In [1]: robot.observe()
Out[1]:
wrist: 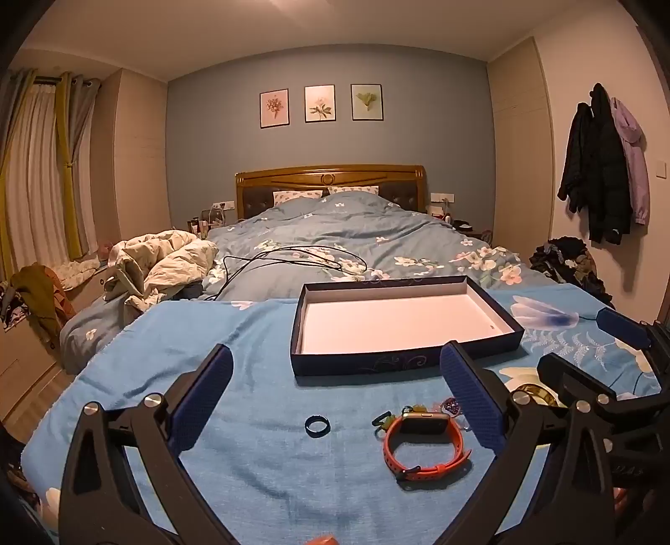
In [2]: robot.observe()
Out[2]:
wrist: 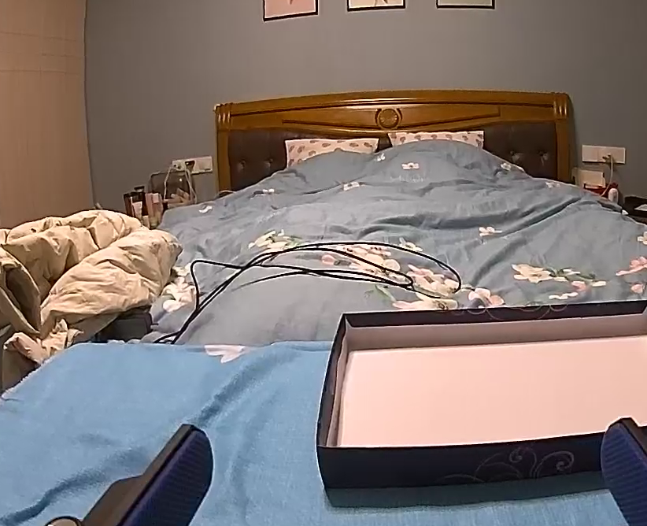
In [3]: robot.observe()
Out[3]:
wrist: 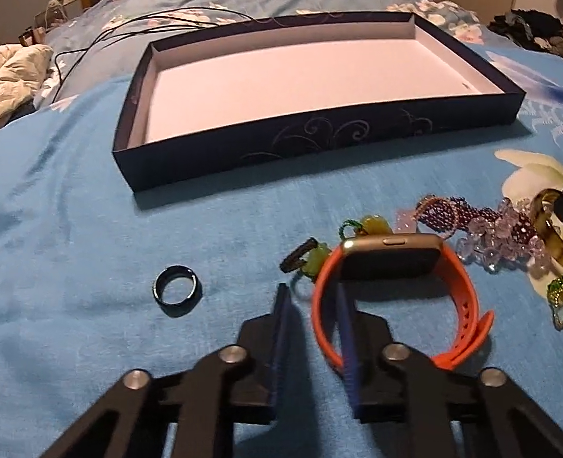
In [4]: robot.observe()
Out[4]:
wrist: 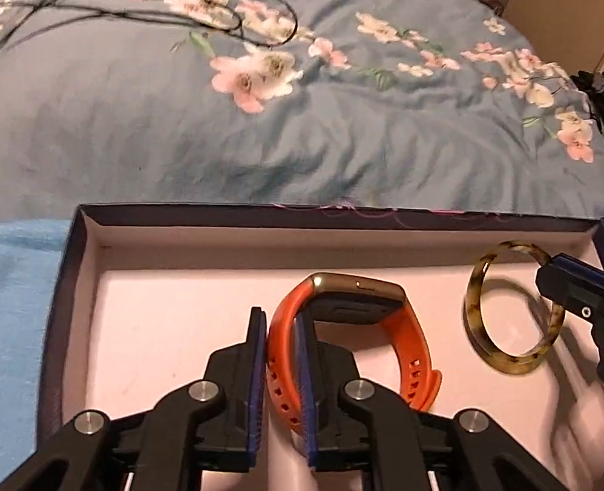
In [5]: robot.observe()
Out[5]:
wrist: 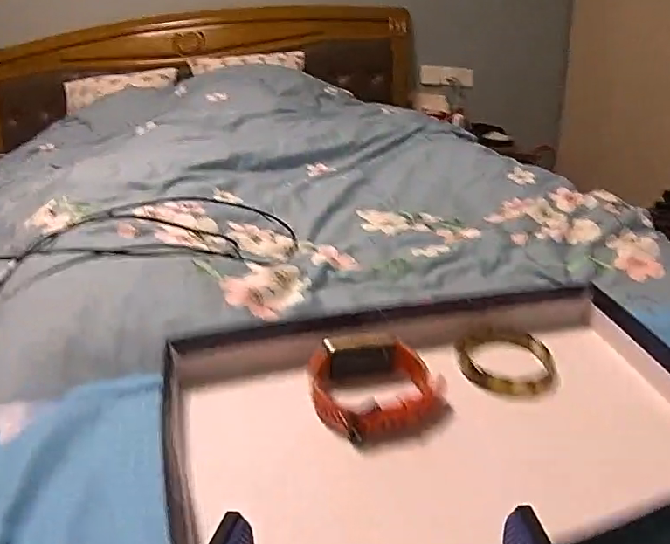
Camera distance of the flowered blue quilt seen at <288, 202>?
3.3 ft
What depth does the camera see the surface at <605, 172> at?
7.4 ft
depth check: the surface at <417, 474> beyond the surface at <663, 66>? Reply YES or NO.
NO
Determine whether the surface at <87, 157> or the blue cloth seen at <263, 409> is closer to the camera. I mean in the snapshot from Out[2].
The blue cloth seen at <263, 409>
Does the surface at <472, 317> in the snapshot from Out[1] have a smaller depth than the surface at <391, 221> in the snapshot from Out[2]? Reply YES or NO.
YES
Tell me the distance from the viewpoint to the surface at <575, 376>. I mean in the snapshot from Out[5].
1.0 ft
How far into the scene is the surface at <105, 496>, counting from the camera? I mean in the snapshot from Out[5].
0.7 ft
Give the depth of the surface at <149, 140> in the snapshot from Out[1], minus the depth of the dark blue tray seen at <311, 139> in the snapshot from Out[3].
5.8 ft
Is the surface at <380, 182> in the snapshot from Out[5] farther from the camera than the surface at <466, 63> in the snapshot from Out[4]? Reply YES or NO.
YES
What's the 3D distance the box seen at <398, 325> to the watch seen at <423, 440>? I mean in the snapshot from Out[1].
0.6 ft
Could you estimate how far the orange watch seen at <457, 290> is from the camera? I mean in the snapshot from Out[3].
0.4 ft
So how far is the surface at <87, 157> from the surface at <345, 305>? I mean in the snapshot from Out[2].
8.8 ft
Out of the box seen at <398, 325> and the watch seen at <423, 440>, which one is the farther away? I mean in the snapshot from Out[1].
The box
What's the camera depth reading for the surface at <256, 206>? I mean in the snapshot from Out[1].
7.7 ft
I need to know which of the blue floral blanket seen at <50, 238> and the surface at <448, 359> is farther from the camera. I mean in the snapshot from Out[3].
The blue floral blanket seen at <50, 238>
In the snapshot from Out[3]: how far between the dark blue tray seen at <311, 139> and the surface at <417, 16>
0.8 ft
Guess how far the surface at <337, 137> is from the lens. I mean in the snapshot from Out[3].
0.6 ft
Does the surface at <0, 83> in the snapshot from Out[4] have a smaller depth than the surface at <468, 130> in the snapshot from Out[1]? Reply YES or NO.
YES
